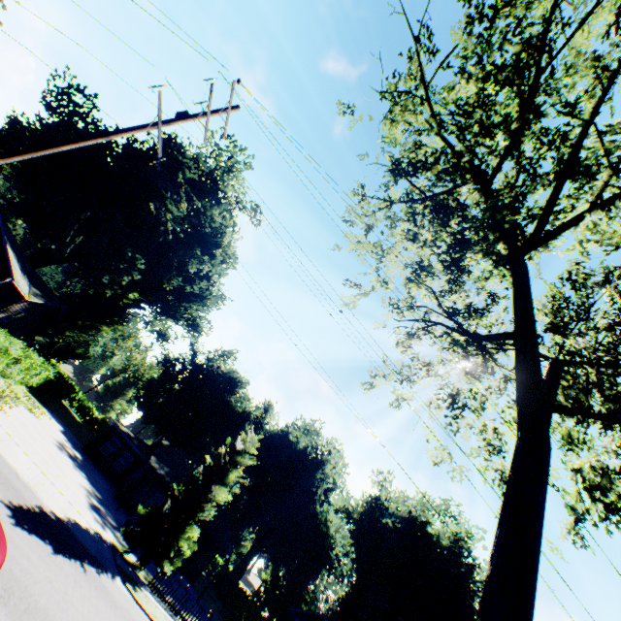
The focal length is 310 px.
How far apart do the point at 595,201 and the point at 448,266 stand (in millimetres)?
5039

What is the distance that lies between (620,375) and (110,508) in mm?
28663

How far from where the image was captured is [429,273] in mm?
13539

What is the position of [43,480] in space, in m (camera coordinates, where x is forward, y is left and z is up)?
(14.30, 12.31, -7.84)

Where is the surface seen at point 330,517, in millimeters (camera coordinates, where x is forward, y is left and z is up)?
(37438, -2398, -24978)

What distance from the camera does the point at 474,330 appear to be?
13.5m

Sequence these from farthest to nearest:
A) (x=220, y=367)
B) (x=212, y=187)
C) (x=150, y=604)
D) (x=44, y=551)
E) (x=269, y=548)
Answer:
(x=220, y=367)
(x=269, y=548)
(x=212, y=187)
(x=150, y=604)
(x=44, y=551)

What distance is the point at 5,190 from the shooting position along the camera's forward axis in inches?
2169

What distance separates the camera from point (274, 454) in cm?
4275

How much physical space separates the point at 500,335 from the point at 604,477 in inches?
129

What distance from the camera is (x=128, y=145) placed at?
3055cm

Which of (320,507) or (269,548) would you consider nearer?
(320,507)

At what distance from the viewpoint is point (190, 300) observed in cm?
4931

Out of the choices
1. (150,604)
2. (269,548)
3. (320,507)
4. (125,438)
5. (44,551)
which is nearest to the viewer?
(44,551)

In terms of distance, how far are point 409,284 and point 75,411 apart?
191ft

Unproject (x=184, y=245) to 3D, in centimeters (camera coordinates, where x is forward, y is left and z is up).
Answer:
(4016, 1625, 847)

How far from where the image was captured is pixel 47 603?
8.13m

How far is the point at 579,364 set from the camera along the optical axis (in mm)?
10078

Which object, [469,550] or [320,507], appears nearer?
[320,507]

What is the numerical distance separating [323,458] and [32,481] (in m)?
33.0

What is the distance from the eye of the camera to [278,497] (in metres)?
37.4

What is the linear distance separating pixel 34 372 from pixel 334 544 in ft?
108

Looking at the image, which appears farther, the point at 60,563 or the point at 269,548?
the point at 269,548
